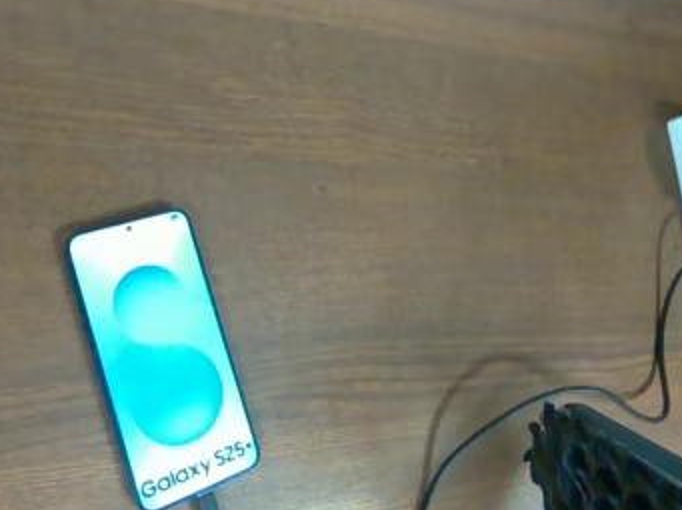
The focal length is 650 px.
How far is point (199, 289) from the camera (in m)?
0.387
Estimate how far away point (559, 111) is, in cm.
57.5
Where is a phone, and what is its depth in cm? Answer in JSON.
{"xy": [183, 425], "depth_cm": 36.4}
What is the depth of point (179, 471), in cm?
36.0
